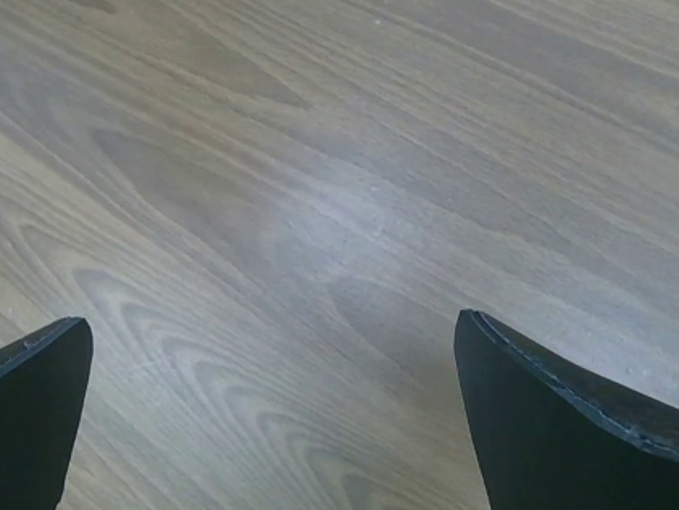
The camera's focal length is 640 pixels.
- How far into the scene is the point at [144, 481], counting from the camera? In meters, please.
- around 0.299 meters
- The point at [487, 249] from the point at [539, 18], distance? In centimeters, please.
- around 11.0 centimeters
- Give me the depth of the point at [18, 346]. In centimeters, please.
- around 11.7 centimeters
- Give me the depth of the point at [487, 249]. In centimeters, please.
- around 28.3 centimeters
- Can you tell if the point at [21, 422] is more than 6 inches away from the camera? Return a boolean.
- false
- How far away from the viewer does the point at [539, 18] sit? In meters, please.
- around 0.296 meters
